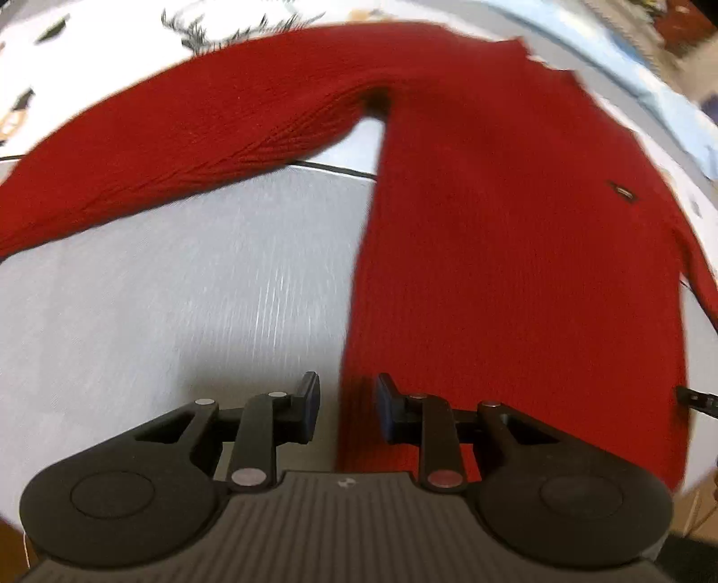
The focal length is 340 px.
Is pixel column 505, row 55 farther from the camera than pixel column 439, row 146, or is it the other way around? pixel column 505, row 55
How far does the camera sit from pixel column 89, row 286, in centimetres? Round it. around 16 cm
How far away from the viewer does the red sweater at column 515, row 250 sit, in centimetres? Round it. around 21 cm
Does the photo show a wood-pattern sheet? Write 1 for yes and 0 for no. 0
